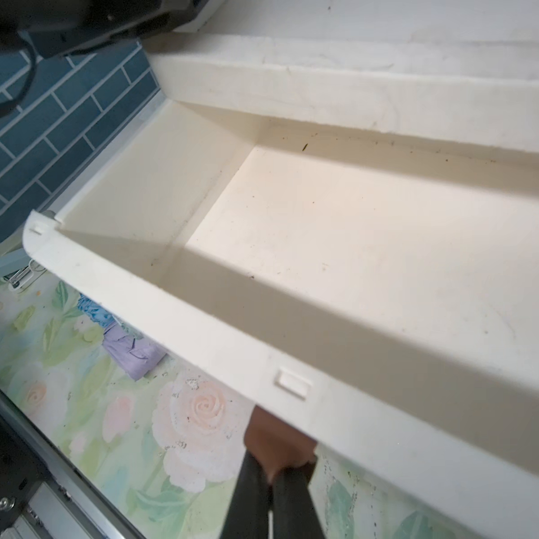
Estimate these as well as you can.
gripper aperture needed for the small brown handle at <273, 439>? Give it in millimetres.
17 mm.
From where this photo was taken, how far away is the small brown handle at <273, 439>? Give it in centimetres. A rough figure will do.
8 cm.
